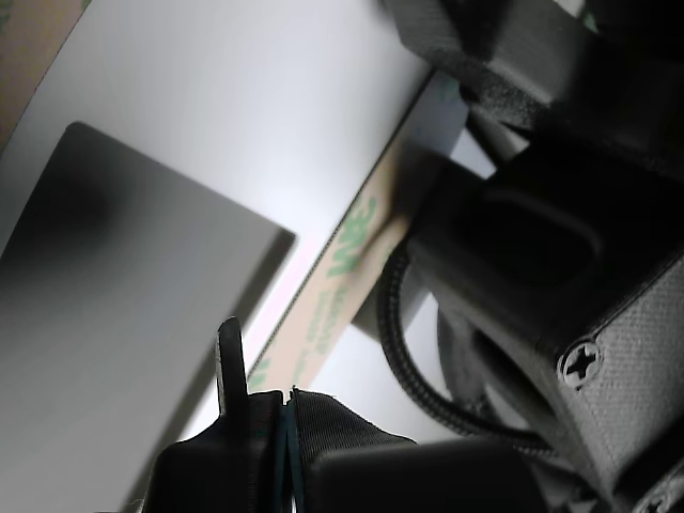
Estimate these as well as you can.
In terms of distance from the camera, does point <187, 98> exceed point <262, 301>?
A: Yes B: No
B

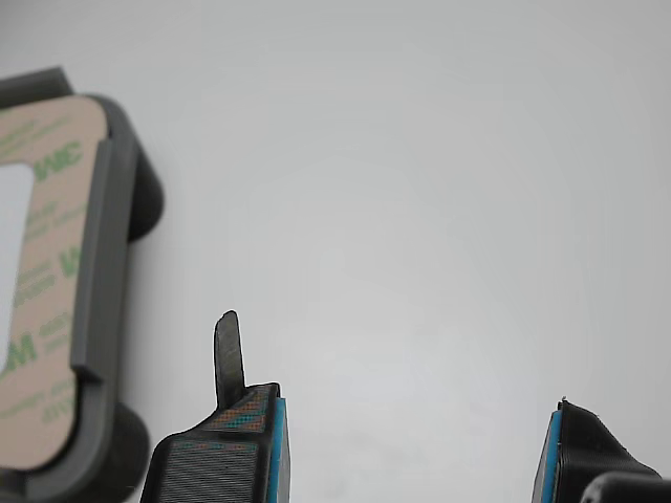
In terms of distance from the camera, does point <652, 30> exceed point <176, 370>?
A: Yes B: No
A

